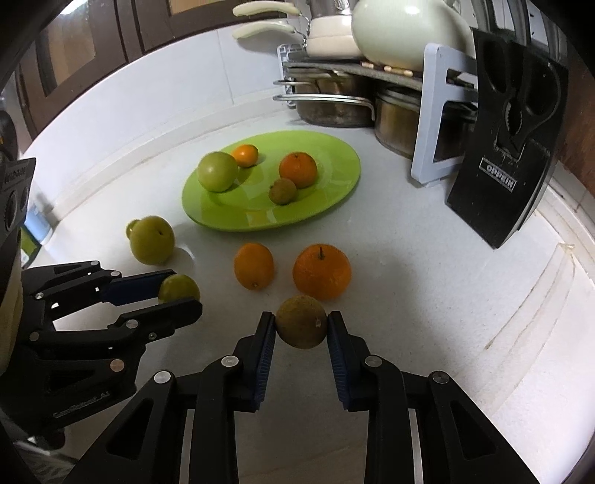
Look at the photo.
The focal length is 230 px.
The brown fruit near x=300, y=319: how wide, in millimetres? approx. 26 millimetres
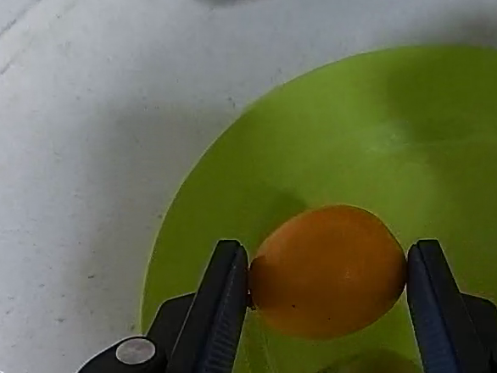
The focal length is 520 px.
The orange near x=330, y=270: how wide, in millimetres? approx. 35 millimetres
